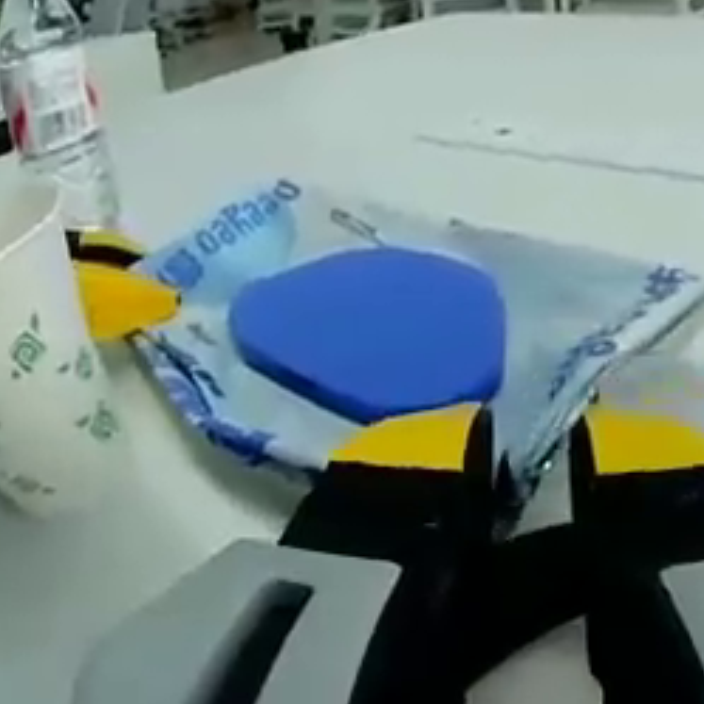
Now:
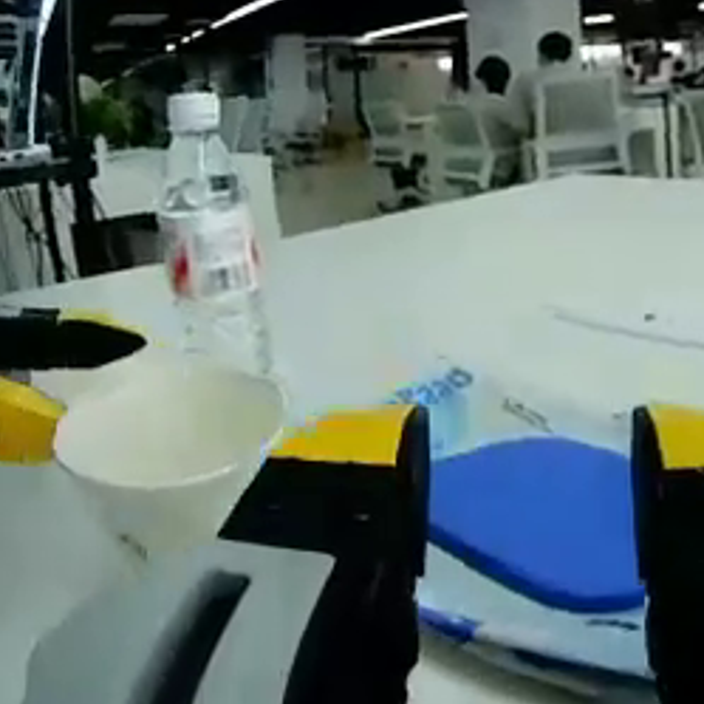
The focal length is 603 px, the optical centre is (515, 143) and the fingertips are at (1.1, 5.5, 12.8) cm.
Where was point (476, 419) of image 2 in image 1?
[302, 236]
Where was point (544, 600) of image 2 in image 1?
[355, 420]
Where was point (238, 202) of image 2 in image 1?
[73, 42]
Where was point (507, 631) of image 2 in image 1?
[308, 449]
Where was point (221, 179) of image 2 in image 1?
[53, 20]
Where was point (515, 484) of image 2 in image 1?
[336, 297]
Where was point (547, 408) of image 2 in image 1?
[378, 218]
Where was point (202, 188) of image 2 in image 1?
[31, 30]
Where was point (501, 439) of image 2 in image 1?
[326, 254]
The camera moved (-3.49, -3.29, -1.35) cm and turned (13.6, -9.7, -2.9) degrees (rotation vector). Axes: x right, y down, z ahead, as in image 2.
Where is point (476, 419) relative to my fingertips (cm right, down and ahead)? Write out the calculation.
Match in image 1: (302, 236)
Lens distortion: too large to triangulate
Depth by eye ≈ 25.8 cm
Right of the camera ≈ -1.8 cm
Down from the camera ≈ 12.8 cm
From the fingertips = (right, down, depth) - fingertips = (-1.8, 12.8, 25.8) - (1.1, 5.5, 12.8) = (-2.9, 7.3, 13.0) cm
If I closed now, would that point be between the fingertips? no
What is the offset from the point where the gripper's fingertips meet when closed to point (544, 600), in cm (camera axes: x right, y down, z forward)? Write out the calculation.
Match in image 1: (355, 420)
Lens distortion: too large to triangulate
Depth by eye ≈ 14.8 cm
Right of the camera ≈ 0.9 cm
Down from the camera ≈ 14.3 cm
From the fingertips = (right, down, depth) - fingertips = (0.9, 14.3, 14.8) - (1.1, 5.5, 12.8) = (-0.2, 8.8, 2.0) cm
If I closed now, would that point be between the fingertips? no
